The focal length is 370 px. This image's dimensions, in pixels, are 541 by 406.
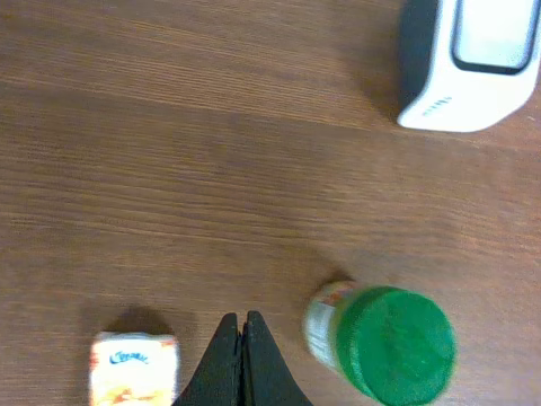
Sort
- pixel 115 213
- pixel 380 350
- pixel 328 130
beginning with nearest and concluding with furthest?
1. pixel 380 350
2. pixel 115 213
3. pixel 328 130

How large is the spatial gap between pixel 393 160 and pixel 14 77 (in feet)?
1.019

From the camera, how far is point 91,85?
10.67 inches

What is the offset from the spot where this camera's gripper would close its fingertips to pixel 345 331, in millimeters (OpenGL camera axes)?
(51, -41, -121)

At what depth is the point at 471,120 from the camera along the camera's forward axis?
323 mm

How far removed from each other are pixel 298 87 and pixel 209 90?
0.076 metres

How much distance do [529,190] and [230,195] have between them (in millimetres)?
284

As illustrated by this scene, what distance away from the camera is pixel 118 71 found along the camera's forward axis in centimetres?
27.8

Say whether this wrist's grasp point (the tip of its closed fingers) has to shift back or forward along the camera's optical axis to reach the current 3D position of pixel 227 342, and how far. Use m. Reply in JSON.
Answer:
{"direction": "back", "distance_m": 0.019}

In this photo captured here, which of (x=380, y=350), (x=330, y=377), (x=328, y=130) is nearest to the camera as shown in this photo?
(x=380, y=350)

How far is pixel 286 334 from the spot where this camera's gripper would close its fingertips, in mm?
198

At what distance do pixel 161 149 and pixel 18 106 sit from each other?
0.354 feet

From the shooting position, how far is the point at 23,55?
0.857 feet

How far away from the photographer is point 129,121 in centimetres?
27.4

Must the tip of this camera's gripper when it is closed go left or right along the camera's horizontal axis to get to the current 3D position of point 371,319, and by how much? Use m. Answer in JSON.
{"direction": "right", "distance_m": 0.064}

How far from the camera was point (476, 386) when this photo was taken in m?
0.314

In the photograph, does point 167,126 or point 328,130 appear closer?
point 167,126

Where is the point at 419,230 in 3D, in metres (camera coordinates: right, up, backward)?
(0.127, -0.024, -0.322)

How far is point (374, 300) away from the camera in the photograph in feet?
0.700

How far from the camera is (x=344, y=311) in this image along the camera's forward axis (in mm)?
227

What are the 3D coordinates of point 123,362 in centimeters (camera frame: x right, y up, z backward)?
(-9.3, -10.1, -22.5)

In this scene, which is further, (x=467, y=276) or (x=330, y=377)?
(x=467, y=276)

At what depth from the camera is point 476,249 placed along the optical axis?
33.4 centimetres

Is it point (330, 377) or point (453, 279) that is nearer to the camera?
point (330, 377)

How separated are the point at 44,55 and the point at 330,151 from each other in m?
0.237

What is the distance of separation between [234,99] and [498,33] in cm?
20.5

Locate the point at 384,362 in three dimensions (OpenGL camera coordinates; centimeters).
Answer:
(6.4, -8.9, -20.8)
